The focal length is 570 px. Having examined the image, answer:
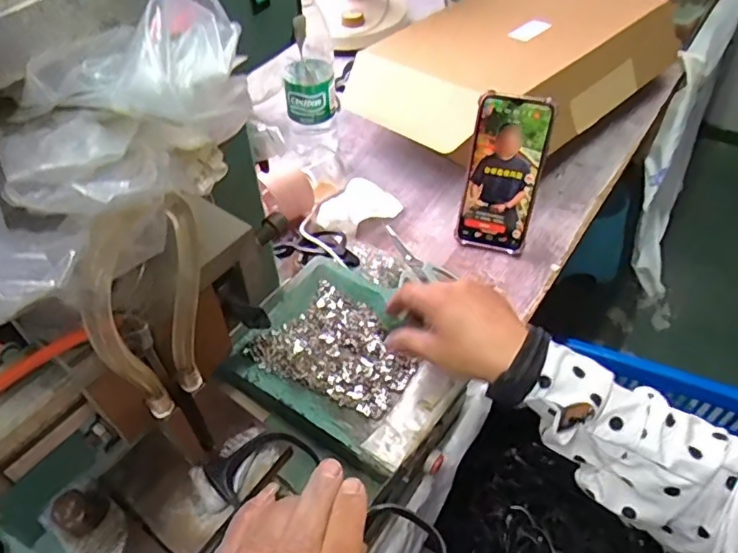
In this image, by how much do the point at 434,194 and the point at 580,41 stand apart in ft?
1.478

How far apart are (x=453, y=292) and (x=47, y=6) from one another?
0.321m

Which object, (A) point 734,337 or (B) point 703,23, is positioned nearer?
(B) point 703,23

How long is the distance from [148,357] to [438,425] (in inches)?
11.62

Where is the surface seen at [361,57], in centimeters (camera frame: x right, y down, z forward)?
(-1.1, -31.2, 82.0)

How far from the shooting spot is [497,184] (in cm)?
63.3

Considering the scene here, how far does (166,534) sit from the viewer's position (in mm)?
282

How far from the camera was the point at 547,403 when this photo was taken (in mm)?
380

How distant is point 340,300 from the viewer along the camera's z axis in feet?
1.766

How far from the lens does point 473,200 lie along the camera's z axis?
0.648m

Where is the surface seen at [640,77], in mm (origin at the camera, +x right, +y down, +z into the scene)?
(395, -290, 847)

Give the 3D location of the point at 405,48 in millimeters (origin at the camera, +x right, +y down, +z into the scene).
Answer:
(77, -478, 1208)

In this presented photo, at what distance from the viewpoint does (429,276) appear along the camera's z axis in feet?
2.048

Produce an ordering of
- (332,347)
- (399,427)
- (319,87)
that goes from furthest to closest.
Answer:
(319,87)
(332,347)
(399,427)

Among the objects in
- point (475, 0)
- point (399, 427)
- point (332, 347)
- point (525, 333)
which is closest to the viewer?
point (525, 333)

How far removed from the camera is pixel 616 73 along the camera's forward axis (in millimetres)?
795

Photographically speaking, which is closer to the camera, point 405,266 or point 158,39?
point 158,39

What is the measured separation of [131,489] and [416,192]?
20.96 inches

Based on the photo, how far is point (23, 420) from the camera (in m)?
0.204

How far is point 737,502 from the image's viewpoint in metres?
0.350

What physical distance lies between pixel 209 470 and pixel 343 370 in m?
0.206

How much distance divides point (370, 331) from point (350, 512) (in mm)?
263

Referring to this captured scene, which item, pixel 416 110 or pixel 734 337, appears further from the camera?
pixel 734 337
